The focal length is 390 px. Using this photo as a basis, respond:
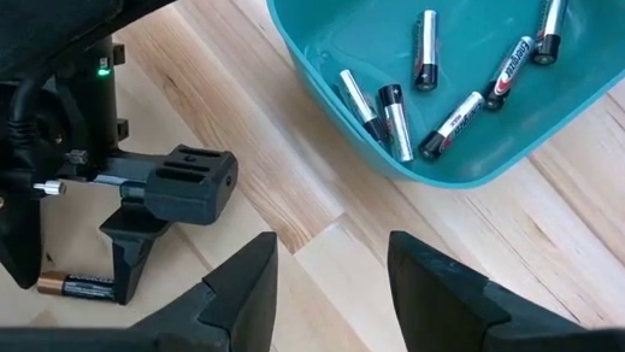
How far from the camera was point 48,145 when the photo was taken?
155 mm

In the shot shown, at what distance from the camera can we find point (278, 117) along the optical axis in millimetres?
255

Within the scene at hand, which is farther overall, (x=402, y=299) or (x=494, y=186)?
(x=494, y=186)

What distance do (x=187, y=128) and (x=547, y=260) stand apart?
243 millimetres

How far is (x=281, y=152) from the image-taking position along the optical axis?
251 mm

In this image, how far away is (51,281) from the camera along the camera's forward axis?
232mm

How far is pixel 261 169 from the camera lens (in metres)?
0.249

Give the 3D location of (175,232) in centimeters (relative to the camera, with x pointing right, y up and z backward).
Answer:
(-8.7, -3.6, -24.2)

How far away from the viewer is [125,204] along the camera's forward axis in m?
0.195

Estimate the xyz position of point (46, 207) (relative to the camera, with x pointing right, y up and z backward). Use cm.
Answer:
(-17.3, -2.1, -24.3)

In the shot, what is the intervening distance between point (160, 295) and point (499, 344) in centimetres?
22.4

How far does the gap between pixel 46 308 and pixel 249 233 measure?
5.39 inches

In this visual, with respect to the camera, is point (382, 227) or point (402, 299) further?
point (382, 227)

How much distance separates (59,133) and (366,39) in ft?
0.624

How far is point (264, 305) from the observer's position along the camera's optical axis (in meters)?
0.083

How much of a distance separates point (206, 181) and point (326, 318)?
118mm

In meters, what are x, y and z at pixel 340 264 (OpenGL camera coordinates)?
(0.017, -0.055, -0.242)

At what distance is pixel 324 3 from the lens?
24.2 centimetres

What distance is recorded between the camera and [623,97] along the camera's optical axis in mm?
262

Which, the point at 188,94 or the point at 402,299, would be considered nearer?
the point at 402,299

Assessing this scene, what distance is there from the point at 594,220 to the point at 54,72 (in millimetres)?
303
